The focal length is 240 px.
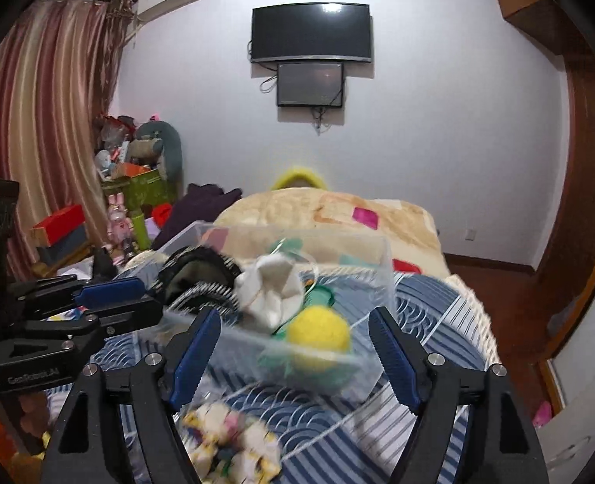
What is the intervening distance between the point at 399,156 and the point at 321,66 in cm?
71.2

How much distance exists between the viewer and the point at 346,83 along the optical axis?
3.892 feet

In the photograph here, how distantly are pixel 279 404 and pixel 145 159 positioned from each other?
183.5 centimetres

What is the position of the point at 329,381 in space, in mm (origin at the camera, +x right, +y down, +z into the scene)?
(24, 102, 154)

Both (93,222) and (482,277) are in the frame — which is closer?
(93,222)

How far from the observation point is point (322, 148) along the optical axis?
1409 mm

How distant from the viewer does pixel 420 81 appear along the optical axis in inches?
42.01

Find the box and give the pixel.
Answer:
(385,261)

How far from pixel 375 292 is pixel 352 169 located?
128.8cm

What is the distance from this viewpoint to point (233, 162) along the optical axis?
5.091 ft

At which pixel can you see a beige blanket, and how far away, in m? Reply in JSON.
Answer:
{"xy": [339, 215], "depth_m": 0.706}

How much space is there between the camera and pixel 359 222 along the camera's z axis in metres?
0.696

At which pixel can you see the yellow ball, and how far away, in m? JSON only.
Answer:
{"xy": [319, 335], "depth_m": 0.155}

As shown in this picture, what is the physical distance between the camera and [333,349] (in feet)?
0.494

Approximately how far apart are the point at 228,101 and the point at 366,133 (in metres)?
0.911

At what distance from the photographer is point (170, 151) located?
1.442 m

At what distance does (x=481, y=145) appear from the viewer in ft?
3.740

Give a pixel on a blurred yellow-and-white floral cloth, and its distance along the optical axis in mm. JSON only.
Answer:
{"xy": [230, 444], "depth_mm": 119}

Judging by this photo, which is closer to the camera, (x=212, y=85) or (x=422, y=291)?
(x=422, y=291)

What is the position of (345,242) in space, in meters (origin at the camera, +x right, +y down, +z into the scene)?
(0.054, 0.000, 0.267)

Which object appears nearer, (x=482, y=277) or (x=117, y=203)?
(x=117, y=203)
